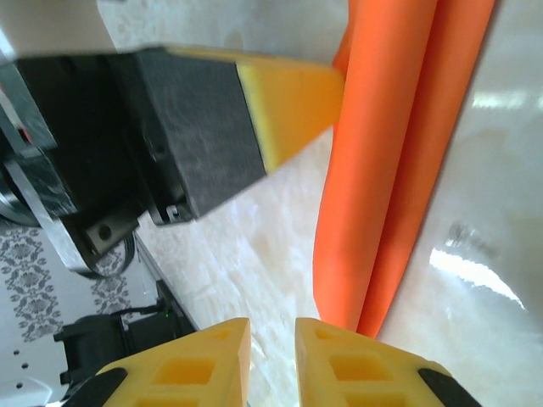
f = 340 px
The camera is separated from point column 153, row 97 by ten centimetres.
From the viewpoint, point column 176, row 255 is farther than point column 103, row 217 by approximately thirty centimetres.
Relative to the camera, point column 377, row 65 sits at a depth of nine centimetres.
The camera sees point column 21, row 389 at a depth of thirty-three centimetres.
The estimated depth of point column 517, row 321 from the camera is nine centimetres.
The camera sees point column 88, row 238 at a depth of ten centimetres.
